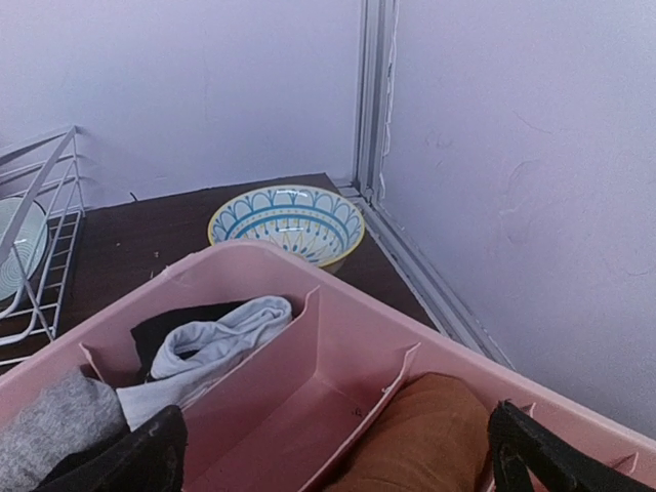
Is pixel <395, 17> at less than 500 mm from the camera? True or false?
true
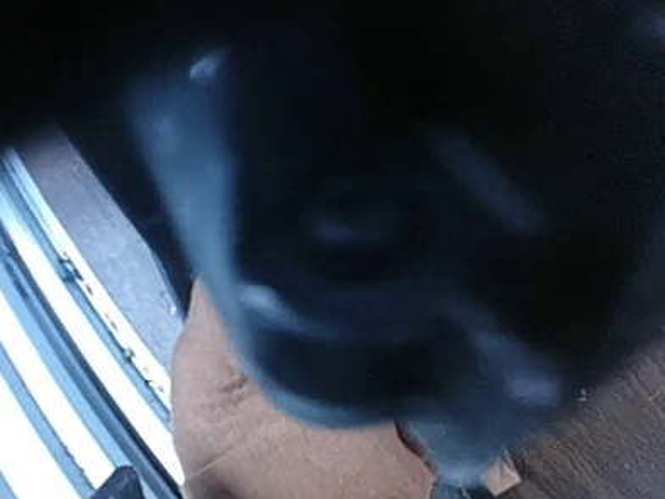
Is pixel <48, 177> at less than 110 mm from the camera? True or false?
false
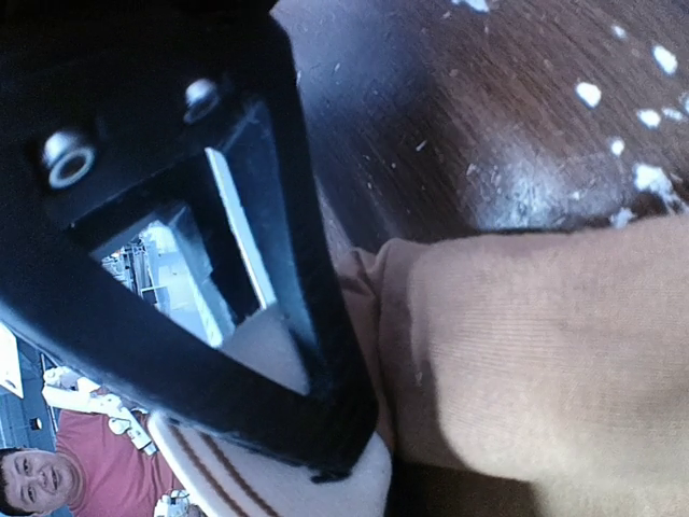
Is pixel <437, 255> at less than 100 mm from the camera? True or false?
true
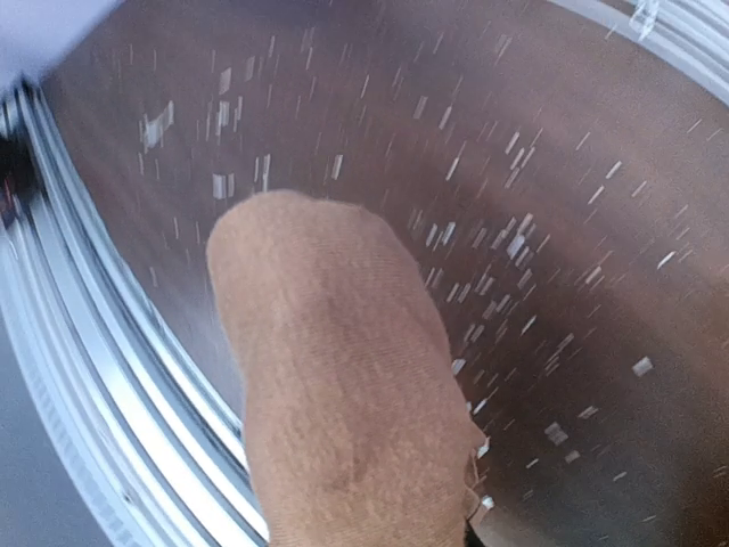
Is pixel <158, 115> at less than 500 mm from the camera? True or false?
true
